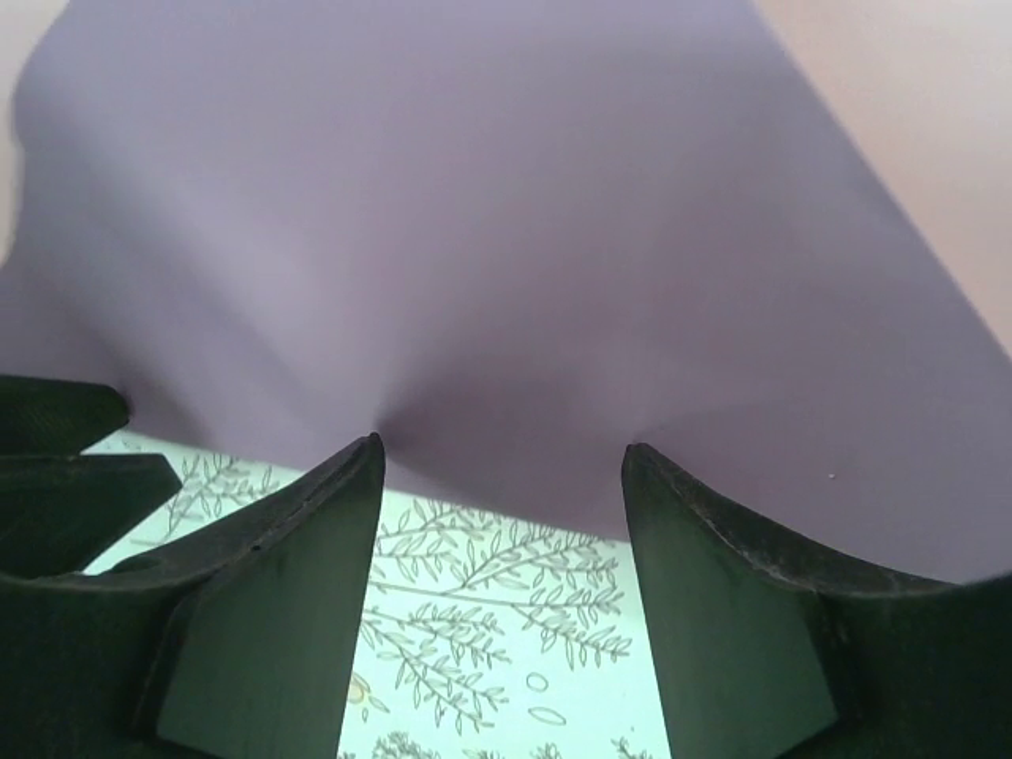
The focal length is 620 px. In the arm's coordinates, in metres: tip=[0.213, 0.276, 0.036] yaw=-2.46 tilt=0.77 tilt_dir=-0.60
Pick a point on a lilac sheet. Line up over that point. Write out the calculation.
Lilac sheet: pixel (476, 207)
Where the gripper would land: (528, 432)
Error right in the picture ≈ -0.014 m
Error up in the picture ≈ 0.062 m
Picture right, in the arm's axes = (cos(yaw), sin(yaw)) = (cos(-2.46), sin(-2.46)) = (-0.777, -0.630)
Picture up, in the arm's axes = (-sin(yaw), cos(yaw)) = (0.630, -0.777)
Move = error right × picture right + error up × picture up = -0.014 × (-0.777, -0.630) + 0.062 × (0.630, -0.777) = (0.050, -0.039) m
Goal = tip + move = (0.213, 0.276) + (0.050, -0.039) = (0.263, 0.237) m
Distance to move = √(0.050² + (-0.039)²) = 0.063 m
Lined up already (within 0.02 m)? 0.063 ≥ 0.02, so no
